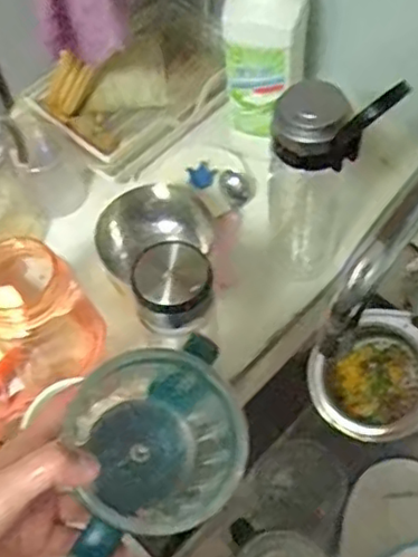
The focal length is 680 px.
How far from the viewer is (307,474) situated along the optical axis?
2.657 ft

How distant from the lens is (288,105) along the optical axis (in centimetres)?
57.4

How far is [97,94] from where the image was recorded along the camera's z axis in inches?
33.13

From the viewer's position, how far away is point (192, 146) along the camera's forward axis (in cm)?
88.0

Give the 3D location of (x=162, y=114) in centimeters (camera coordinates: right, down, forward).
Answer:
(-5.5, -19.6, 81.7)

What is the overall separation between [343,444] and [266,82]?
426 millimetres

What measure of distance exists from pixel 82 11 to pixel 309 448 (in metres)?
0.541

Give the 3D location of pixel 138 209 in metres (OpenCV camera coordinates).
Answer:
(-0.072, -0.071, 0.699)

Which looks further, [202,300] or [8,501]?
[202,300]

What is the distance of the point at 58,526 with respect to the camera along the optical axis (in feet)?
1.330

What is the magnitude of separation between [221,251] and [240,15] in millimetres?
248

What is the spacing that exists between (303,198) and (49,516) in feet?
1.430

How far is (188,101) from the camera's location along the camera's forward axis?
83.5 centimetres

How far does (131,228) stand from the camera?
70.9 cm

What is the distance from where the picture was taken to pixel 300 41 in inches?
27.67

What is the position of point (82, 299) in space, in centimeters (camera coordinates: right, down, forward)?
(-10.1, 1.7, 54.3)

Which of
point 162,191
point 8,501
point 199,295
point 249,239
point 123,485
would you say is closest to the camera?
point 8,501

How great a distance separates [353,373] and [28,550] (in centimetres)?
45.4

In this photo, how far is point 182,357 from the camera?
1.313 ft

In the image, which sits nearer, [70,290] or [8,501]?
[8,501]

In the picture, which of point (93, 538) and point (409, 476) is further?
point (409, 476)

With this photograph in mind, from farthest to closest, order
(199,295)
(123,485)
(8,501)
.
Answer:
1. (199,295)
2. (123,485)
3. (8,501)

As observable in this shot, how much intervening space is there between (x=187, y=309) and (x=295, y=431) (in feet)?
1.224
